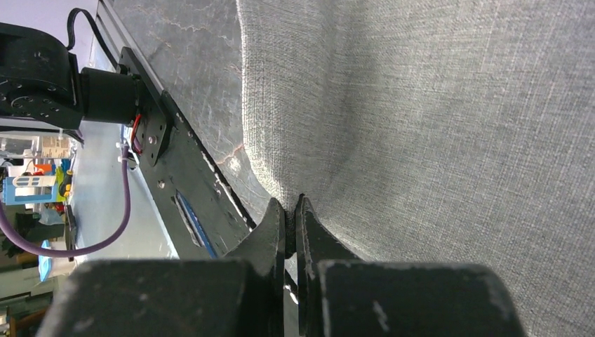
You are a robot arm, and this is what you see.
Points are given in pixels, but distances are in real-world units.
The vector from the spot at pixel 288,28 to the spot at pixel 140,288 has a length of 14 cm.
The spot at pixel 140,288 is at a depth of 3 cm.
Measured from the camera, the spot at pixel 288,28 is 15 cm away.
